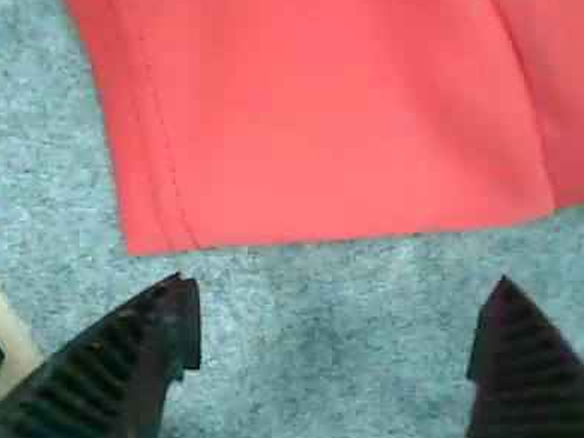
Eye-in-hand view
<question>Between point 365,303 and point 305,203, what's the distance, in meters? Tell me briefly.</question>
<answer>Somewhere around 0.035 meters.</answer>
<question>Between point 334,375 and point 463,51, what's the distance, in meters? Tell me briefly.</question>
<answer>Somewhere around 0.092 meters.</answer>
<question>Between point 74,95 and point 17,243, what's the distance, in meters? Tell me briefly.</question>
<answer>Somewhere around 0.042 meters.</answer>
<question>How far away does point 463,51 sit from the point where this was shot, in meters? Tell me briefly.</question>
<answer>About 0.156 meters.</answer>
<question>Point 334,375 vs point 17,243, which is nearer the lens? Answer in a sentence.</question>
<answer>The closer one is point 17,243.</answer>
